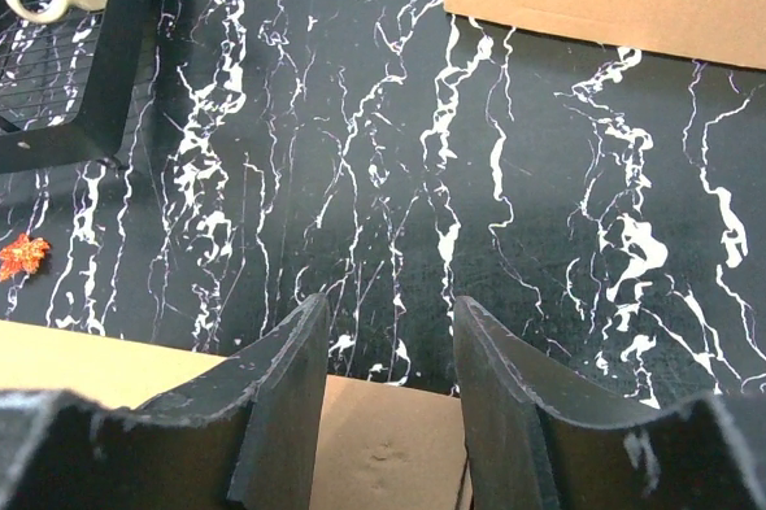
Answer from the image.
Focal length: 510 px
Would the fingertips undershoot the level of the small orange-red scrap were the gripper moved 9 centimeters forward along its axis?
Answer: Yes
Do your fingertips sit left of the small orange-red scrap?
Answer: No
